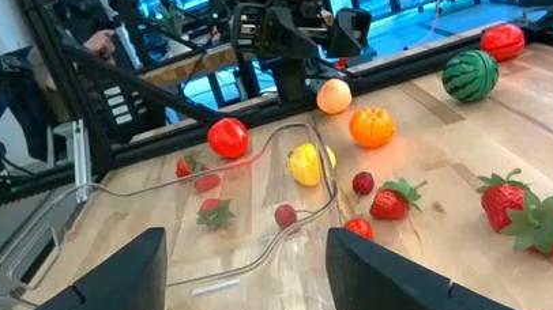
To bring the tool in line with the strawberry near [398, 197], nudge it right.
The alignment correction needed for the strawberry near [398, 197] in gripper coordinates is 6 inches right and 4 inches down.
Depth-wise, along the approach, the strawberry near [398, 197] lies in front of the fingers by 10 inches.
